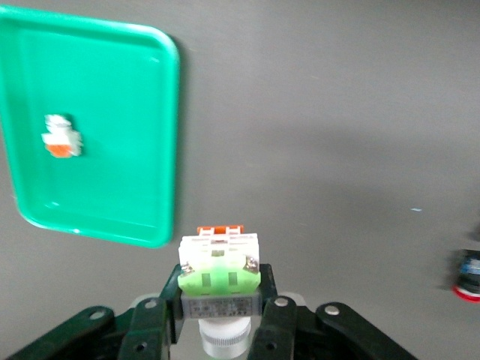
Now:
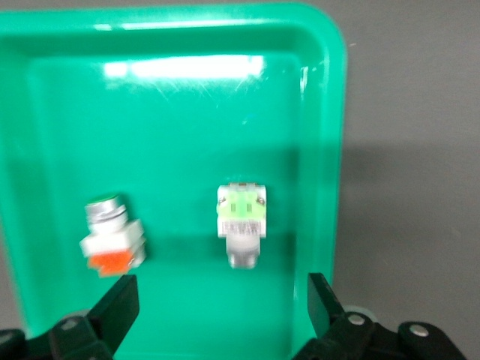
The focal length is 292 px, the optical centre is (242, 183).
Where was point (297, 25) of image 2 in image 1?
[153, 37]
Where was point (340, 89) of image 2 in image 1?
[174, 73]
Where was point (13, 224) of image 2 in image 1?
[7, 121]
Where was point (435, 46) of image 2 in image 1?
[235, 57]
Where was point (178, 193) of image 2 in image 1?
[100, 118]
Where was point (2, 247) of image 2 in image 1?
[1, 136]
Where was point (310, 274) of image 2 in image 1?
on the gripper
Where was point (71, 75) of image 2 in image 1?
[42, 41]
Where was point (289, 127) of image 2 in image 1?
[159, 90]
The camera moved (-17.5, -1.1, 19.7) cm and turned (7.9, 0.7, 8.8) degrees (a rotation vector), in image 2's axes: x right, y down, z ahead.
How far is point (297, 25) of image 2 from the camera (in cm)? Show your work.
In image 1: (153, 37)
Lens distortion: small
With the camera's turn undone = (153, 37) rotated by (-7.9, -0.7, -8.8) degrees = (137, 98)
Disparity in x = 137 - 297 = -160 px
Pixels from centre = 137 - 242 = -105 px
Depth = (focal length * move right - pixels from centre * move ahead) / disparity = (292 * (-17.5) - (-105) * 19.7) / (-160) = (-5110 - (-2068.5)) / (-160) = -3041.5 / (-160) = 19.0 cm
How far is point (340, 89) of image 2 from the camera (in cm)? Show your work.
In image 1: (174, 73)
Lens distortion: small
With the camera's turn undone = (174, 73) rotated by (-7.9, -0.7, -8.8) degrees = (160, 128)
Disparity in x = 160 - 340 = -180 px
Pixels from centre = 160 - 242 = -82 px
Depth = (focal length * move right - pixels from centre * move ahead) / disparity = (292 * (-17.5) - (-82) * 19.7) / (-180) = (-5110 - (-1615.4)) / (-180) = -3494.6 / (-180) = 19.4 cm
